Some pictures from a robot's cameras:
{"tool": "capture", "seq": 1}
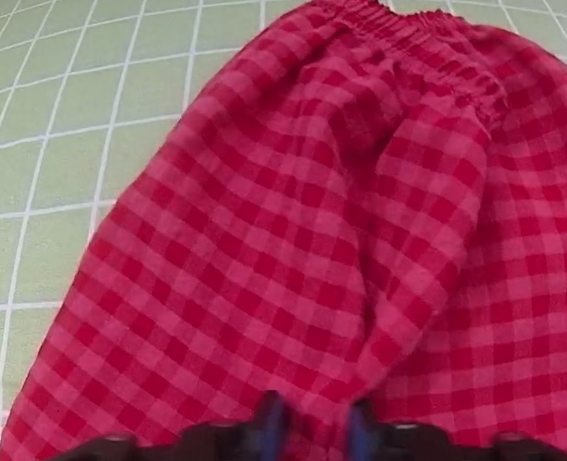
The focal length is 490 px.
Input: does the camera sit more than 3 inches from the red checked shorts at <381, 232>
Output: yep
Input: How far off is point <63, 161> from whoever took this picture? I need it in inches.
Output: 8.6 inches
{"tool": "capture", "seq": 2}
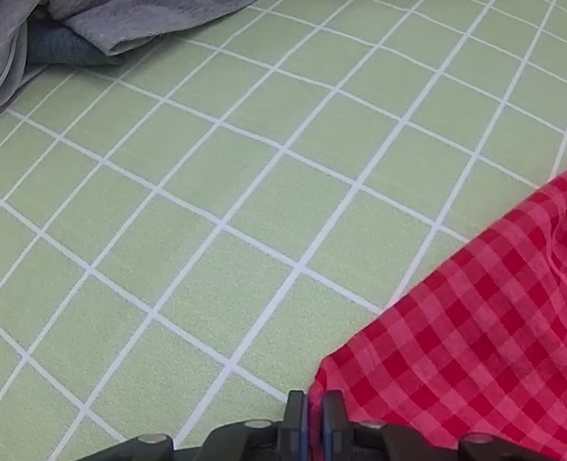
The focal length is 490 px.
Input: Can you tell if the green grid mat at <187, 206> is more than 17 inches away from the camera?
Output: nope
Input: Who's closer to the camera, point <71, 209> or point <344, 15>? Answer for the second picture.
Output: point <71, 209>
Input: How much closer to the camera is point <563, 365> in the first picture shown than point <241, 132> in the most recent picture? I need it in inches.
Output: 3.4 inches
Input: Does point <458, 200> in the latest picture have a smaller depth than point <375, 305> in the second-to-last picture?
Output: nope
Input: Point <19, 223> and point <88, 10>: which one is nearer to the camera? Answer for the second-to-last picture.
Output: point <19, 223>
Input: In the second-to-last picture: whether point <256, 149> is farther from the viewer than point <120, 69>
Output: nope
